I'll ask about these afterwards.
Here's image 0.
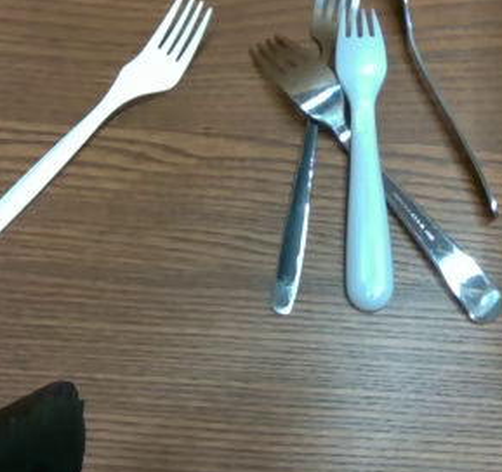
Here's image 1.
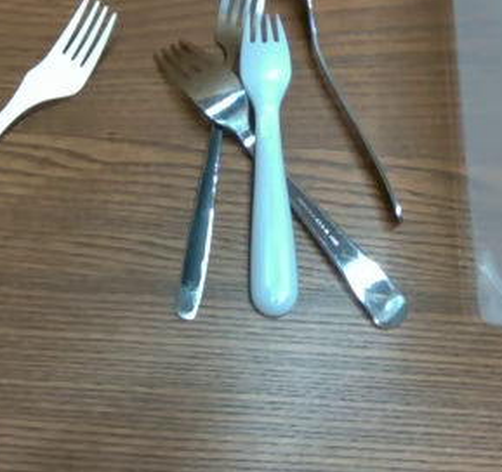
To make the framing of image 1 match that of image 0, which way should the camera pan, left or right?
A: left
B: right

A: left

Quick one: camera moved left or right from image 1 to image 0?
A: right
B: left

B: left

